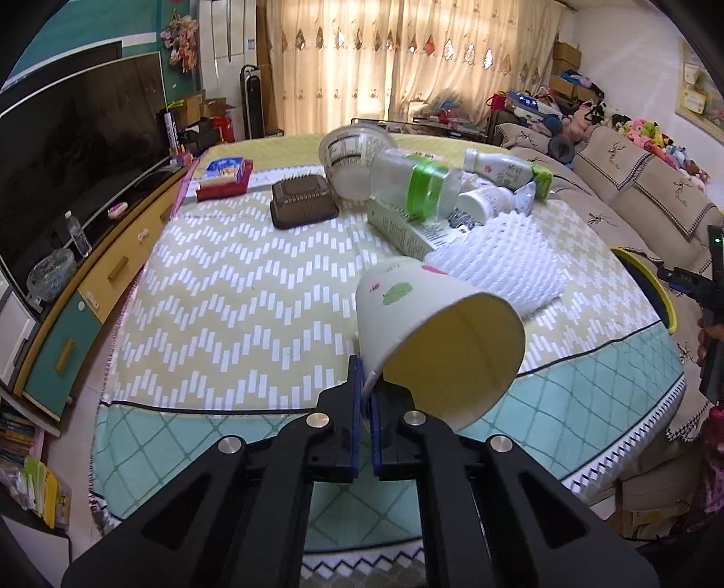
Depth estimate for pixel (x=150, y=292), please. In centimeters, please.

Approx. 19.9 centimeters.

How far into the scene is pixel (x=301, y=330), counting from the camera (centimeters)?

Approx. 18.9 centimeters.

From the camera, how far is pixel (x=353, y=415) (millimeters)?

Approx. 78 millimeters.

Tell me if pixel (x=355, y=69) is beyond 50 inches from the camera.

Yes.

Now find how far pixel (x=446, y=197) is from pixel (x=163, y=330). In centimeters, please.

Approx. 25.5 centimeters.

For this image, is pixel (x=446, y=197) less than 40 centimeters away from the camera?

Yes.

